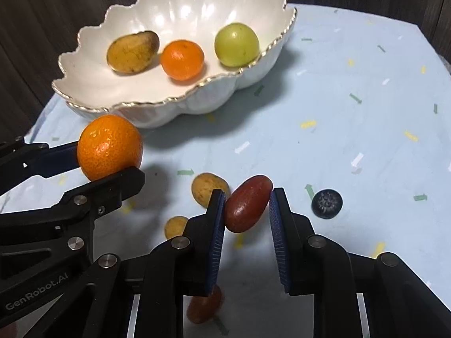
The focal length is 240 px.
Moving the light blue cloth at pixel <297, 128> the least distance sideways to touch a side border, which border, right or left, would it touch?
right
If the robot kept only the right half of the image, would the part of the light blue cloth at pixel <297, 128> still be visible?
yes
Bucketing x into two bins where bin 0 is the left half, which does the small orange mandarin at pixel <110, 144> fall in, column 1 or column 0?
column 0
Which side of the photo, top or bottom, should a crop start from so that the dark red oval fruit at pixel <246, 204> disappears before the green round fruit at pixel <235, 40>?
bottom
Would a depth camera at this viewpoint give the dark red oval fruit at pixel <246, 204> a lesser depth reading than the brown-yellow fruit at pixel <202, 187>?
yes
To keep the small orange mandarin at pixel <110, 144> in the shot while discarding one half, right or left, which half goes?
right
